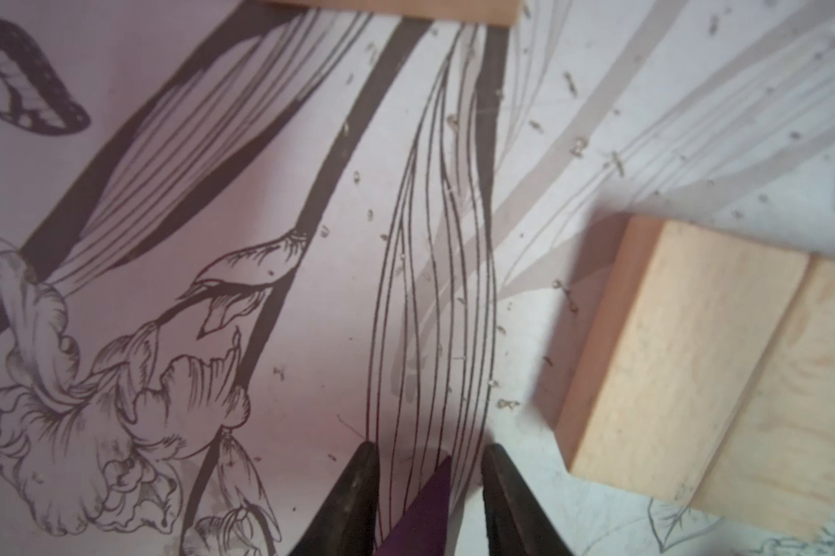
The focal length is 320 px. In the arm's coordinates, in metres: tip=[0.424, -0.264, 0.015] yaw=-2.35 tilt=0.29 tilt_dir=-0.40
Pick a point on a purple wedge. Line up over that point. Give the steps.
Purple wedge: pixel (421, 515)
Going straight down, the gripper lands at: (434, 455)
Offset right in the picture ≈ -0.003 m
Offset up in the picture ≈ -0.013 m
Picture right, in the arm's axes = (cos(yaw), sin(yaw)) = (cos(-2.35), sin(-2.35)) = (-0.703, -0.711)
Picture up, in the arm's axes = (-sin(yaw), cos(yaw)) = (0.711, -0.703)
Move = offset right · picture right + offset up · picture up = -0.003 · (-0.703, -0.711) + (-0.013) · (0.711, -0.703) = (-0.007, 0.011) m
Goal = tip + move = (0.424, -0.264) + (-0.007, 0.011) = (0.417, -0.253) m
Distance to move = √((-0.007)² + 0.011²) = 0.013 m
Lined up to begin with (within 0.02 m)? 0.013 < 0.02, so yes
